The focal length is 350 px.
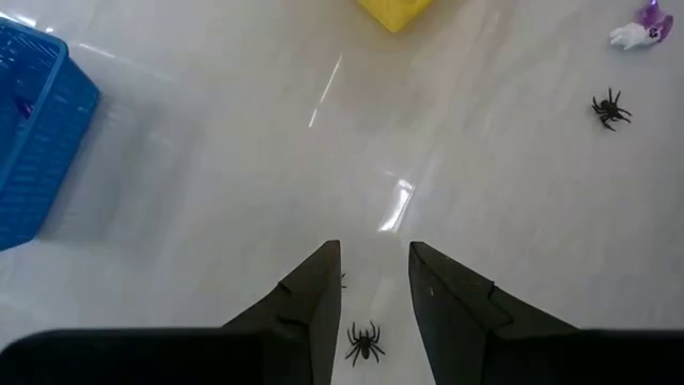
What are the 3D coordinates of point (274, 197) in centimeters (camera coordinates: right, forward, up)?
(-5.5, 26.7, -0.1)

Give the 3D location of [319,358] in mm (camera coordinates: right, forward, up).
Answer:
(-5, 66, -31)

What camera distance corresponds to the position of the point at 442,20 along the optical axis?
284mm

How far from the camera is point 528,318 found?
0.201 ft

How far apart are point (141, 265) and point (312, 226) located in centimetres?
13.2

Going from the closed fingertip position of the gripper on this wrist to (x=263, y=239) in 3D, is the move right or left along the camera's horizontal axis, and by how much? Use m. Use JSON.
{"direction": "left", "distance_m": 0.072}

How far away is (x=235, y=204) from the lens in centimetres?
26.5

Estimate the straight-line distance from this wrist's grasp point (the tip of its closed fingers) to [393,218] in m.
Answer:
0.162

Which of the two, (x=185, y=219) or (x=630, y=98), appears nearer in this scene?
(x=185, y=219)

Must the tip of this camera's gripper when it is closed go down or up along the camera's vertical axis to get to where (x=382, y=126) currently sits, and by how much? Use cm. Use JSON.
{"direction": "up", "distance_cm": 7.4}

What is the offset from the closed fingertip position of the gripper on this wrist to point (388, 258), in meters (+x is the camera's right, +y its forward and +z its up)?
(0.023, 0.157, -0.029)

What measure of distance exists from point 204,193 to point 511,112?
0.252 metres

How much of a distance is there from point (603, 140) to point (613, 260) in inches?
3.84

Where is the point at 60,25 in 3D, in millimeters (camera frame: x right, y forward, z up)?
(-224, 270, 135)

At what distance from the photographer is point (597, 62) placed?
0.942ft

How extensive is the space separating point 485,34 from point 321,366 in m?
0.299

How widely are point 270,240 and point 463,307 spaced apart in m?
0.212

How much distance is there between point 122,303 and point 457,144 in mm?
284

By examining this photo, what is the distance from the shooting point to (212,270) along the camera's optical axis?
260 millimetres

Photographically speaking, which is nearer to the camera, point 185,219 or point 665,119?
point 185,219

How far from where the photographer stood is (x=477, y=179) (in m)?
0.275

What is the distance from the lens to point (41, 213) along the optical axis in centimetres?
24.9

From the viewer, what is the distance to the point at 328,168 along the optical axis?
27.0 cm

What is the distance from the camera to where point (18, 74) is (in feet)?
0.860
